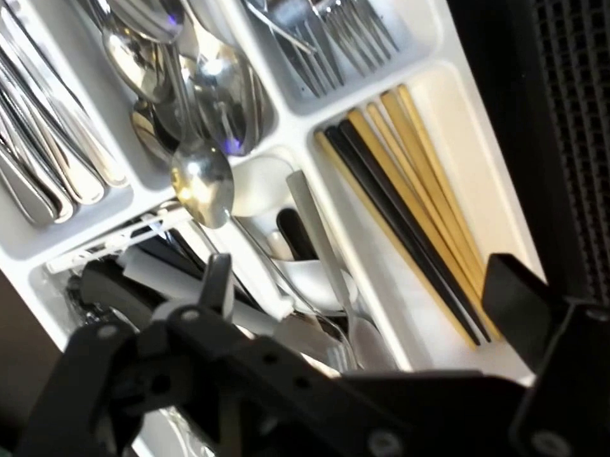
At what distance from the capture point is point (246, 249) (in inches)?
11.91

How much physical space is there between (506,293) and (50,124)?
0.263 m

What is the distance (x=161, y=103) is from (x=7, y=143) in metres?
0.098

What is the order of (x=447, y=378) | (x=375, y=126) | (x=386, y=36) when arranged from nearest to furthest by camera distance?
(x=447, y=378)
(x=386, y=36)
(x=375, y=126)

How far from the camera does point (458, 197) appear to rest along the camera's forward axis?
12.39 inches

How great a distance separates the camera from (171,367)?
111 millimetres

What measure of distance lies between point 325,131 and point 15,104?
18.6cm

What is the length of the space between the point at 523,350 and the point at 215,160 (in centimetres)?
17.9

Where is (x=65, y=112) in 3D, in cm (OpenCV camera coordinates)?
(-14.4, -7.0, 27.2)

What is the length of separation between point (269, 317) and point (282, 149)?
11.2cm

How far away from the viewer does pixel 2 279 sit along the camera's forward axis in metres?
0.311

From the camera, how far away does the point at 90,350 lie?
0.098 meters

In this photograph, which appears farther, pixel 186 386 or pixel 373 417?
pixel 186 386

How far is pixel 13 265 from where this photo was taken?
264 mm

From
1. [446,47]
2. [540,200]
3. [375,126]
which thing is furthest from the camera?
[540,200]

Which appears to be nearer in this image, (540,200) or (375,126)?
(375,126)

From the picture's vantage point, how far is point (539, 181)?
322 millimetres

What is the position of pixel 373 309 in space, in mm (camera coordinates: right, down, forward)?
(43, 51, 295)

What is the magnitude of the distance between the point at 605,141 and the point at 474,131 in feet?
0.206

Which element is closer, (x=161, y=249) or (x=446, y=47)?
(x=446, y=47)

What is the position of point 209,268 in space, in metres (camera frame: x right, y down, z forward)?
(-0.030, 0.013, 0.143)

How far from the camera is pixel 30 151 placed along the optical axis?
27.5 centimetres

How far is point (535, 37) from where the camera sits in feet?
0.934
